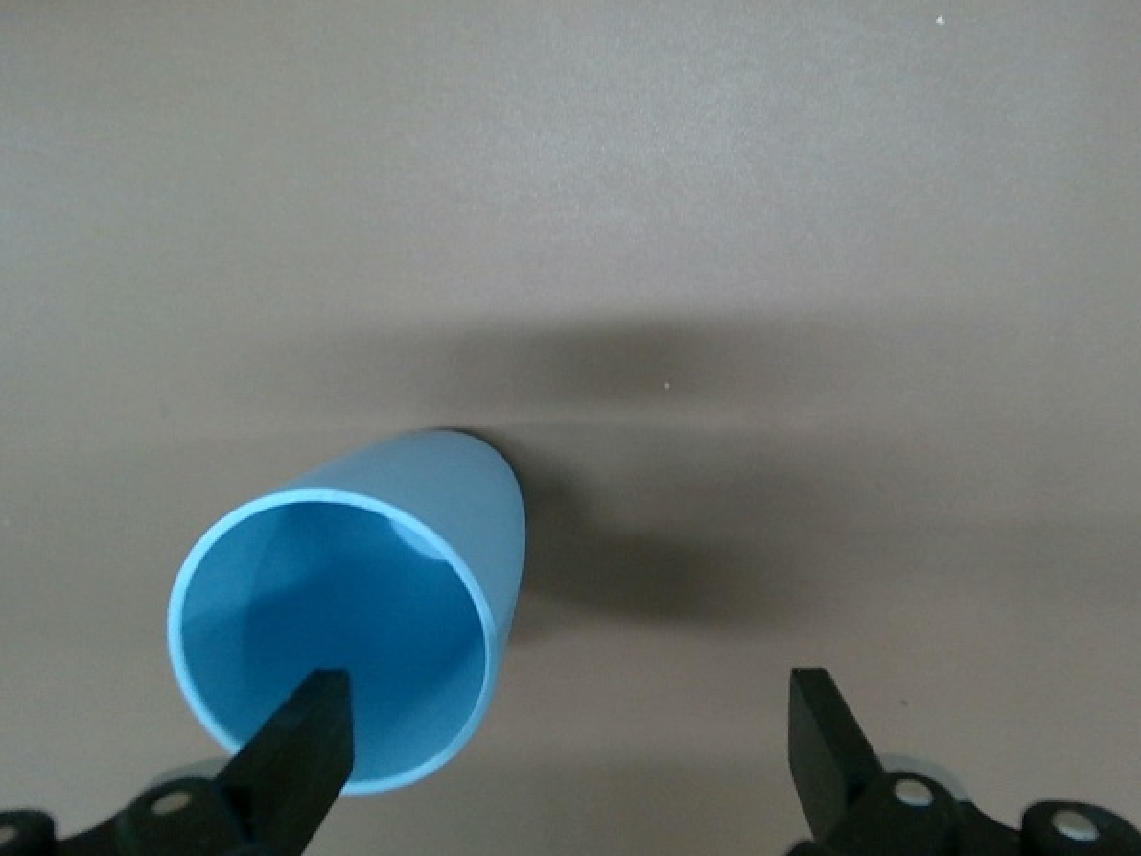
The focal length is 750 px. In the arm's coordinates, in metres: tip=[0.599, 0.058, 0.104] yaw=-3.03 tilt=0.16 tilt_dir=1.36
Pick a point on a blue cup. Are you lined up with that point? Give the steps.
Blue cup: at (346, 636)
Where the gripper would land: (608, 494)
Error right in the picture ≈ -0.084 m
Error up in the picture ≈ -0.030 m
Picture right, in the arm's axes = (cos(yaw), sin(yaw)) = (cos(-3.03), sin(-3.03)) = (-0.994, -0.111)
Picture up, in the arm's axes = (-sin(yaw), cos(yaw)) = (0.111, -0.994)
Move = error right × picture right + error up × picture up = -0.084 × (-0.994, -0.111) + (-0.030) × (0.111, -0.994) = (0.080, 0.039) m
Goal = tip + move = (0.599, 0.058) + (0.080, 0.039) = (0.679, 0.097) m
Length of the move = √(0.080² + 0.039²) = 0.089 m
Lined up (within 0.02 m)? 0.089 ≥ 0.02, so no
